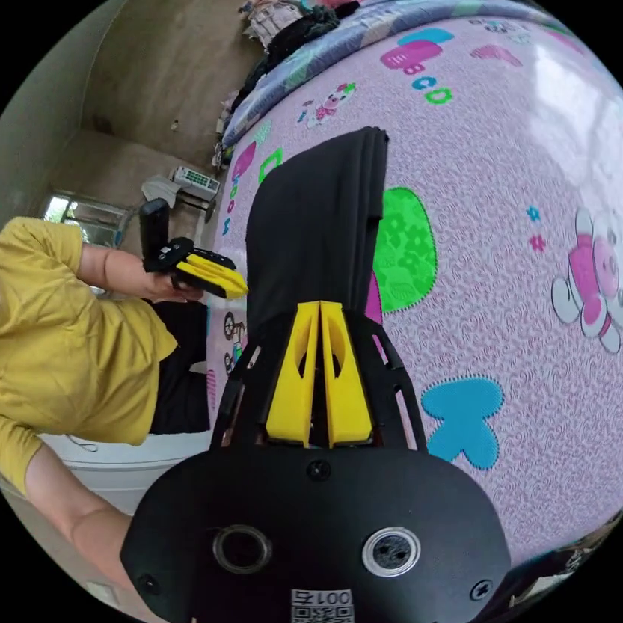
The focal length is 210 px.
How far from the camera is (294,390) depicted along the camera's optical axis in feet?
0.236

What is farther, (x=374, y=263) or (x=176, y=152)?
(x=176, y=152)

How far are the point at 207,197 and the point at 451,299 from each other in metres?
3.407

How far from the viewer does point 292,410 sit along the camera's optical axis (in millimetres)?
66

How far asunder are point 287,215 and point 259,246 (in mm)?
60

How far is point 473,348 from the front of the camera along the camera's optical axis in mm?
151

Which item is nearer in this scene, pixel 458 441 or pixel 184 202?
pixel 458 441

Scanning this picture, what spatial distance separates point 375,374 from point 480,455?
176 mm

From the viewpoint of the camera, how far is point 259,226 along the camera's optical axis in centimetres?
27.5

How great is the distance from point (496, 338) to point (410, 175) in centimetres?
19.8

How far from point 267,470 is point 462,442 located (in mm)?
195

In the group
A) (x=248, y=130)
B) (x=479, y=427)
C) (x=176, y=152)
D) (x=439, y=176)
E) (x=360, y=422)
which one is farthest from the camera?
(x=176, y=152)

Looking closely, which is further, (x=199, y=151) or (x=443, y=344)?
(x=199, y=151)

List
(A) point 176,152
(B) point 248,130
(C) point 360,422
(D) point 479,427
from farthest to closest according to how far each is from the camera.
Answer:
1. (A) point 176,152
2. (B) point 248,130
3. (D) point 479,427
4. (C) point 360,422

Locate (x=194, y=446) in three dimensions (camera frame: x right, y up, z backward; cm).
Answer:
(-80.5, -91.8, -114.4)

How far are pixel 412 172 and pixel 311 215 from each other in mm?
133

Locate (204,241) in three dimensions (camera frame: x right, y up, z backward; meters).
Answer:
(-1.505, 0.965, -2.654)

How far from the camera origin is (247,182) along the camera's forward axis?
48.3 cm

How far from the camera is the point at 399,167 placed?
0.210 metres

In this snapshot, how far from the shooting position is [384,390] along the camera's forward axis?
0.071m

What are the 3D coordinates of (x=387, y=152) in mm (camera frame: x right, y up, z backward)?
(99, 209, -221)

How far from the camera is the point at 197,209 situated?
8.715 ft

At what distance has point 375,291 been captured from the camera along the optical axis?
0.222 meters
